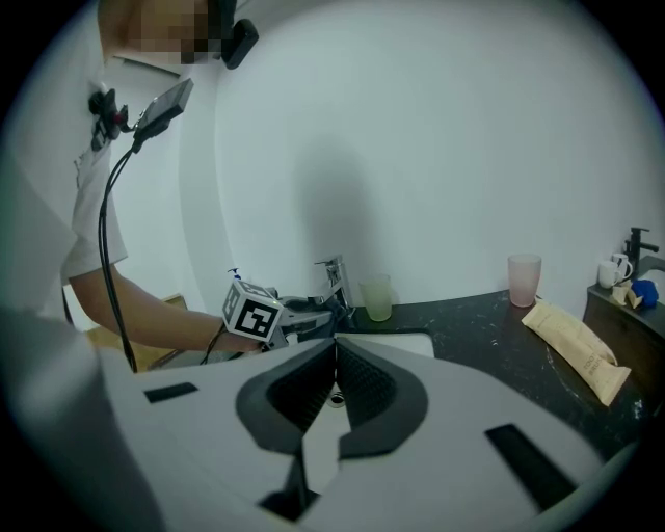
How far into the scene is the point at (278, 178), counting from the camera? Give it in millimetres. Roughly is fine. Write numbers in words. Four hundred ninety-seven millimetres
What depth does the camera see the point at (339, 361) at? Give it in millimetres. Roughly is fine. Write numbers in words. Ninety-five millimetres
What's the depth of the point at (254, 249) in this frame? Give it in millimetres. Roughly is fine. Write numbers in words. Six hundred twelve millimetres
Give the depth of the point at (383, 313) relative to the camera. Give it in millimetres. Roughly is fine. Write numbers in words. Three hundred fifty-nine millimetres
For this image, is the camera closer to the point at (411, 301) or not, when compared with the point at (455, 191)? No
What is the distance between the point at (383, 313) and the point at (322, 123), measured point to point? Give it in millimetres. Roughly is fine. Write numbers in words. Five hundred eighty-eight millimetres
